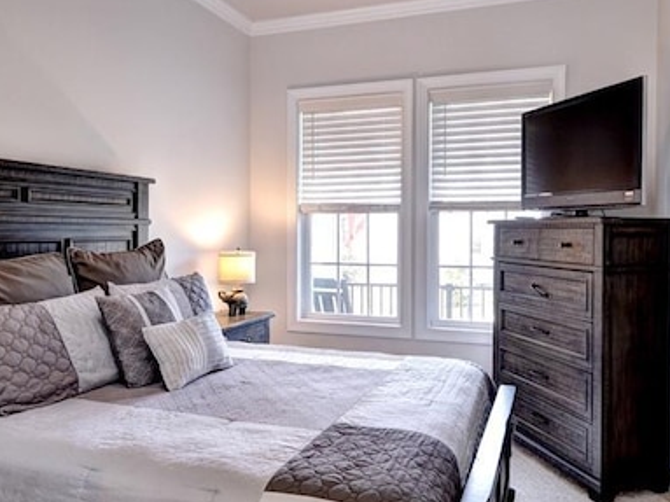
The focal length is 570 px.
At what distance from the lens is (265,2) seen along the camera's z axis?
413cm

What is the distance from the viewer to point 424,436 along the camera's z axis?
5.23ft

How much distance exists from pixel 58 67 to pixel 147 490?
92.8 inches

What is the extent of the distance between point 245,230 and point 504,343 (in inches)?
87.7

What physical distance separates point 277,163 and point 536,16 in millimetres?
2150

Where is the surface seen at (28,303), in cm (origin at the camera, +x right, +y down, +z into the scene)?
(-111, 19, 213)

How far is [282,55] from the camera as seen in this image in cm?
452

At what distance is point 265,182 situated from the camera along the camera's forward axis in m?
4.58

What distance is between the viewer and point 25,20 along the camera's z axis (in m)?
2.79

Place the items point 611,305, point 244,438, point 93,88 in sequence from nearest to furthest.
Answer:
point 244,438, point 611,305, point 93,88

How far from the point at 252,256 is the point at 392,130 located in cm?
138

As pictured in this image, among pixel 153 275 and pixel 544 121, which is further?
pixel 544 121

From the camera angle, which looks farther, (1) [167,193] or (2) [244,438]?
(1) [167,193]

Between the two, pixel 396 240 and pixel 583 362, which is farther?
pixel 396 240

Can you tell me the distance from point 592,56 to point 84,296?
330 centimetres

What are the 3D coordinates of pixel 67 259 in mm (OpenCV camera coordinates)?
(-1215, 44, 2672)

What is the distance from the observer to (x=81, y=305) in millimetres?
2219

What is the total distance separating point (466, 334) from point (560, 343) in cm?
108

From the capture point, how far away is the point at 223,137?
4.28 m

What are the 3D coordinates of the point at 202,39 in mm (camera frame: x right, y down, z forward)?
(-910, -1460, 4045)

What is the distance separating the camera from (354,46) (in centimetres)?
429

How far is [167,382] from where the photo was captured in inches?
84.6

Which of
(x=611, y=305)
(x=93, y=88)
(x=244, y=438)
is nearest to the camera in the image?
(x=244, y=438)
